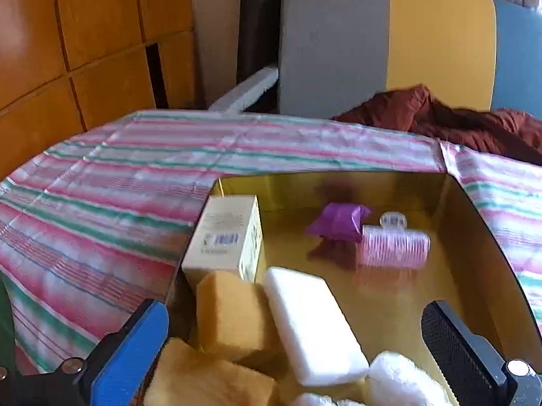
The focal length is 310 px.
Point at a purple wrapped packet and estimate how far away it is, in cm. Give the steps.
Pixel: (338, 221)
Opposite edges: (334, 241), (342, 202)
Apparent size = sqrt((342 - 334)**2 + (241 - 202)**2) = 40 px
True size ~ 4.2 cm
Distance = focal length * true size / apparent size = 310 * 4.2 / 40 = 32.5 cm
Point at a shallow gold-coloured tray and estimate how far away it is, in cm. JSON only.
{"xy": [489, 241], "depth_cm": 24.2}
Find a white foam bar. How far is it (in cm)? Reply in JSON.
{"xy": [312, 330], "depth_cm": 18.8}
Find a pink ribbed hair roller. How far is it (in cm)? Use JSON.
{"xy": [392, 251], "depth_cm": 26.6}
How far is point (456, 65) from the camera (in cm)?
81.8
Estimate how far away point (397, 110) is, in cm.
60.4
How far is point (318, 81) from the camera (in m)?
0.987
